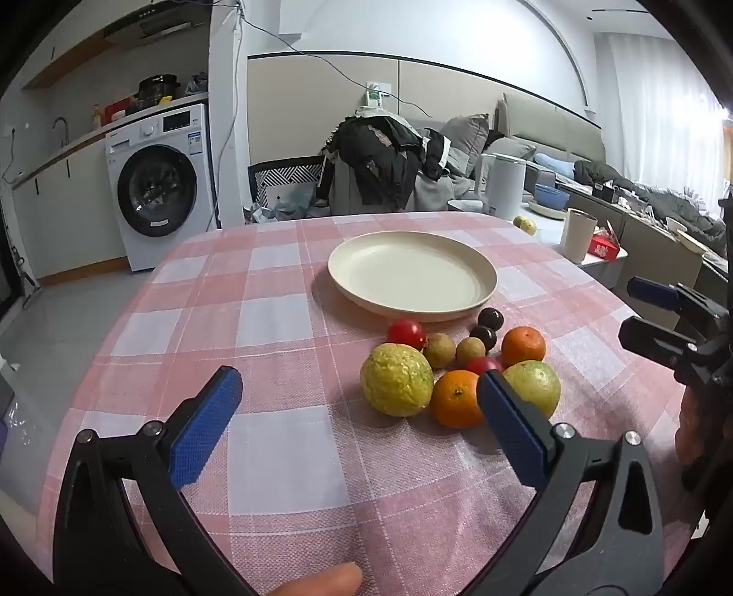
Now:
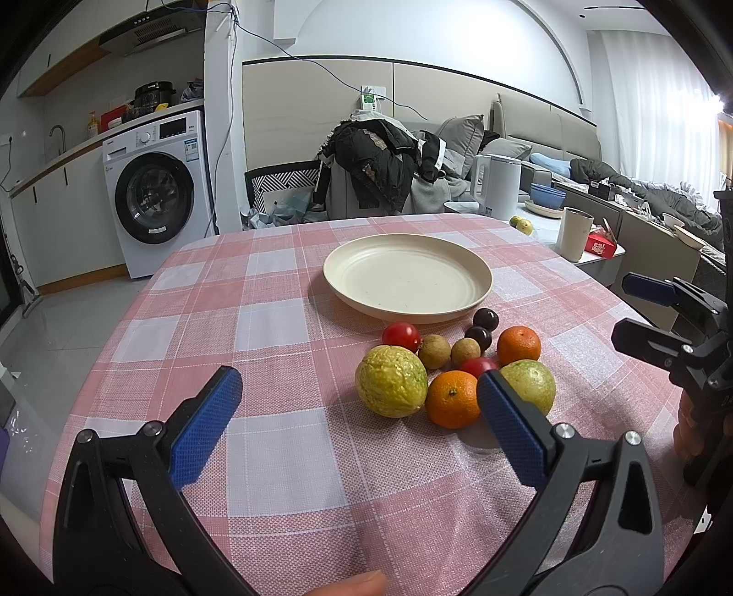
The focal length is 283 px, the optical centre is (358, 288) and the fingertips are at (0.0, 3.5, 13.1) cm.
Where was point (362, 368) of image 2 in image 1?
[368, 366]
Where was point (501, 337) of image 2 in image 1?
[506, 337]
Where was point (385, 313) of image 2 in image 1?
[390, 311]
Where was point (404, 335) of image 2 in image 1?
[409, 333]
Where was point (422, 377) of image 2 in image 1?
[428, 376]
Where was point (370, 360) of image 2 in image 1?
[376, 358]
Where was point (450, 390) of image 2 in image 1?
[456, 390]
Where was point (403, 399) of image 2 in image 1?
[409, 398]
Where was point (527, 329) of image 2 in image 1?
[532, 329]
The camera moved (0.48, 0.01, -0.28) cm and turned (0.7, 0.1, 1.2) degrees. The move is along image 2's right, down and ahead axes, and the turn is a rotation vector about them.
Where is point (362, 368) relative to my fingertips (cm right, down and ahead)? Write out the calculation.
In image 1: (368, 366)
Lens distortion: small
With the camera's turn undone = (368, 366) rotated by (-0.7, -0.1, -1.2) degrees = (369, 370)
Parallax in x = 369 - 362 = 7 px, too small to triangulate
Estimated depth ≈ 20.3 cm
Right of the camera ≈ 0.3 cm
Down from the camera ≈ 5.9 cm
Offset = (right, down, depth) - fingertips = (0.3, 5.9, 20.3) - (0.0, 3.5, 13.1) = (0.3, 2.4, 7.2) cm
Between the fingers? no
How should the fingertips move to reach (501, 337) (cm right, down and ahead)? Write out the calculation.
In image 1: (506, 337)
Lens distortion: too large to triangulate
Estimated depth ≈ 25.5 cm
Right of the camera ≈ 14.3 cm
Down from the camera ≈ 5.0 cm
Offset = (right, down, depth) - fingertips = (14.3, 5.0, 25.5) - (0.0, 3.5, 13.1) = (14.3, 1.5, 12.4) cm
Between the fingers? no
